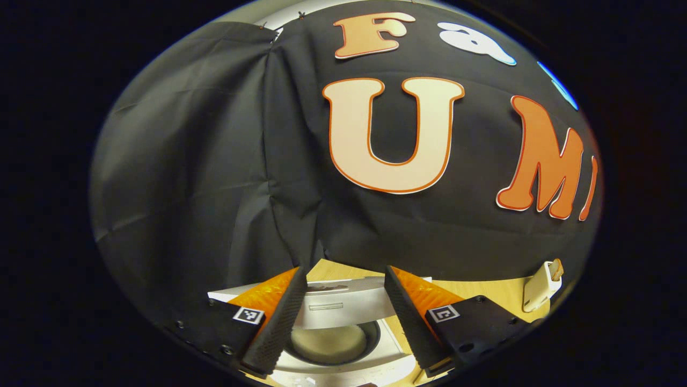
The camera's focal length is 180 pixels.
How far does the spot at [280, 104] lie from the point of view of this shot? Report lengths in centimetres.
42.2 cm
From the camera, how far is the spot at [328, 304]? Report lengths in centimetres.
12.4 cm
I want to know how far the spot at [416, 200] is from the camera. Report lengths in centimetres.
28.1 cm
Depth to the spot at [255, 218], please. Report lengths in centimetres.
48.0 cm
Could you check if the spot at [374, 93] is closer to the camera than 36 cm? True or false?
True
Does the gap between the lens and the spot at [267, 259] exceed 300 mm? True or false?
True
